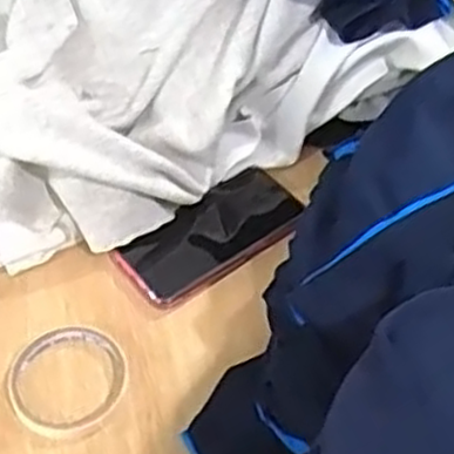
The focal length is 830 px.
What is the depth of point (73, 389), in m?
0.614
